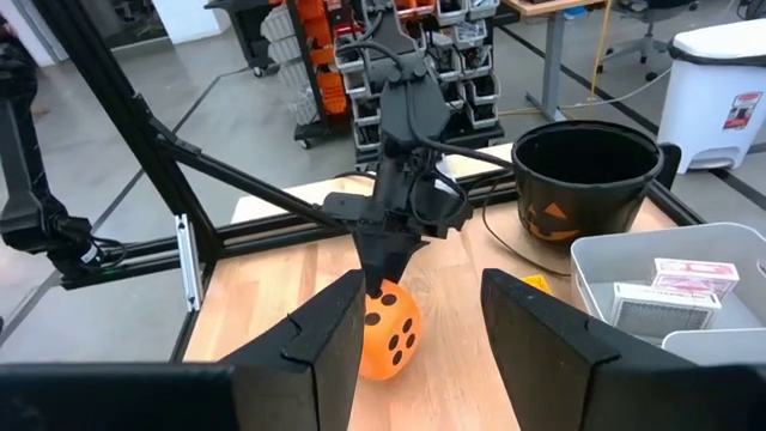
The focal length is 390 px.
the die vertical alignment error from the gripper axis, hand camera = 7.0 in down
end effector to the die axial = 9.7 in
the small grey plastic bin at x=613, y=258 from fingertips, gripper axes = 10.4 in to the right, 6.0 in down, 12.6 in forward
